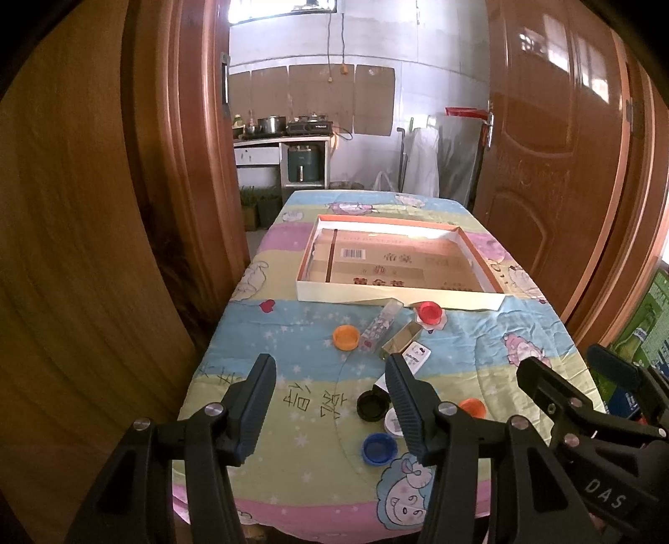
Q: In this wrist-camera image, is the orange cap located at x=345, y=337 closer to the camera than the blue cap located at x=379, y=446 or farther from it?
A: farther
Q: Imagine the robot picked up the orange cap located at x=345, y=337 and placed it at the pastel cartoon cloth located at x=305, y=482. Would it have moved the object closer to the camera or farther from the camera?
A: closer
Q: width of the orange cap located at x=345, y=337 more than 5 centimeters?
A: nope
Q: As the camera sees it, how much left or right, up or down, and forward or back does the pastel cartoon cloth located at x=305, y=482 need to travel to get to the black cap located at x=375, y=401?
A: 6.2 centimeters right / 5.4 centimeters up / 5.5 centimeters forward
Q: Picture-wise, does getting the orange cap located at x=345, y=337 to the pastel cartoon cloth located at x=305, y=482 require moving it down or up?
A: down
